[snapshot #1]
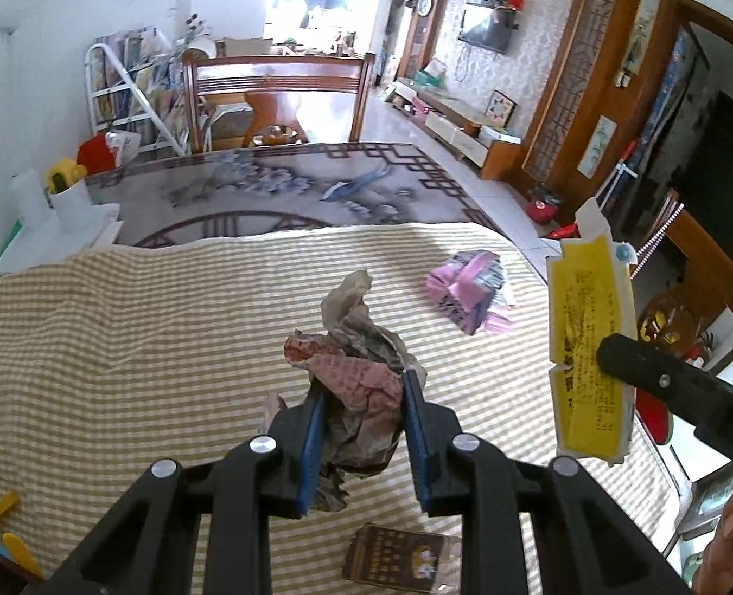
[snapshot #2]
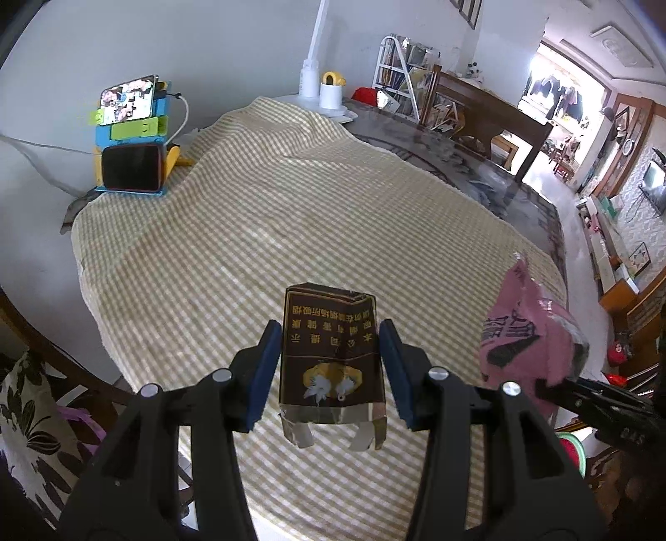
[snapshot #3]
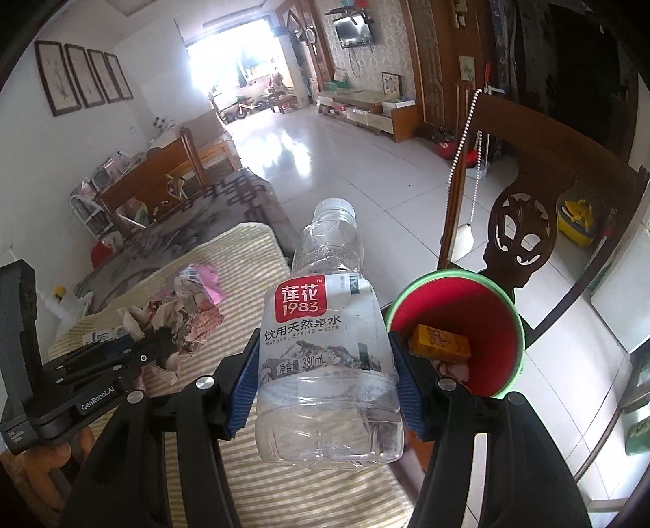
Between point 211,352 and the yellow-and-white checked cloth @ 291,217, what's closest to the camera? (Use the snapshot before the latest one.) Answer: point 211,352
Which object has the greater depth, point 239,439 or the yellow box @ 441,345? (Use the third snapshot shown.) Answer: the yellow box @ 441,345
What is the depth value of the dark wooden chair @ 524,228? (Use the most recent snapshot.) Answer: 38.5cm
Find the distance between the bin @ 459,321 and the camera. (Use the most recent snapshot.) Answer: 47.3cm
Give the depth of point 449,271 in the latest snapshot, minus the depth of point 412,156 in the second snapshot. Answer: -13.1cm
